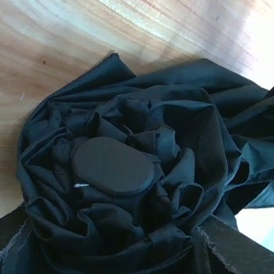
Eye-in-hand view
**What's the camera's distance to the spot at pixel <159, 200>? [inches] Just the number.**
4.2

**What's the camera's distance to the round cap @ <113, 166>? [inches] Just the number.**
4.3

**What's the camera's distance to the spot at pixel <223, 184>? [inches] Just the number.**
4.8

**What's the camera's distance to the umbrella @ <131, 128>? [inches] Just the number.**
5.1

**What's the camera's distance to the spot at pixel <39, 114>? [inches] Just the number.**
4.8

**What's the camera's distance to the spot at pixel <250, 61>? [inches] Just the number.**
9.0

